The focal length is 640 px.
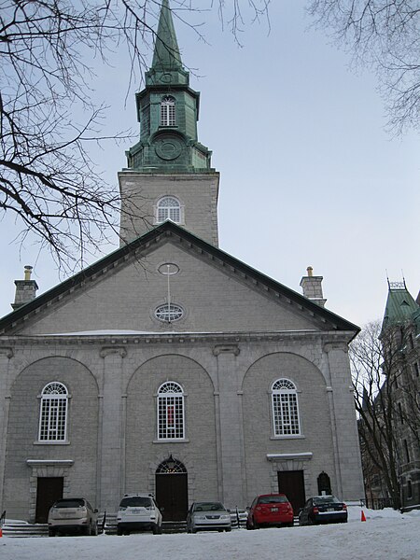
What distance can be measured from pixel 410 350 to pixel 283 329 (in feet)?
94.4

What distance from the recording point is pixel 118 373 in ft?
92.4

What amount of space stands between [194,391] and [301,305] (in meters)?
6.26

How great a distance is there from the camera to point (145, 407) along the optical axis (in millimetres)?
27828

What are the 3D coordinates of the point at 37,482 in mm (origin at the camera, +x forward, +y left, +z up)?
(26344, 7042, -8264)

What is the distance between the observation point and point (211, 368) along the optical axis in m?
28.6

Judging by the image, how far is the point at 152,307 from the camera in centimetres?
2958

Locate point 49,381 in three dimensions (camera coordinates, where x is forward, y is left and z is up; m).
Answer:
(28.11, 7.03, -4.42)

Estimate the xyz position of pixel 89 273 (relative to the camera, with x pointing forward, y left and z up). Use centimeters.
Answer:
(2995, 562, 28)

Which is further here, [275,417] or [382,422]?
[382,422]

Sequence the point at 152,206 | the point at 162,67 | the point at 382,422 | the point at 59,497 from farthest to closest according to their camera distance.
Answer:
the point at 382,422
the point at 152,206
the point at 59,497
the point at 162,67

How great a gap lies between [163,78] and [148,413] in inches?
756

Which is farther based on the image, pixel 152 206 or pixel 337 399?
pixel 152 206

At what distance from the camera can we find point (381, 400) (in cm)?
4044

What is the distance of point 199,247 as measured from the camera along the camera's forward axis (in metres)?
31.0

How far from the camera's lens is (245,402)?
28.0 m

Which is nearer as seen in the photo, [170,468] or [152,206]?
[170,468]

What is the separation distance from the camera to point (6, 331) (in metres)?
28.6

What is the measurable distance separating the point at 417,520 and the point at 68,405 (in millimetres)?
17218

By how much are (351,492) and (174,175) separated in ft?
64.0

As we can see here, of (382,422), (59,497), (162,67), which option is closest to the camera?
(162,67)

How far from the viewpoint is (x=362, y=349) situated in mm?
44500

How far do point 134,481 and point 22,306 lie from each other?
9047mm
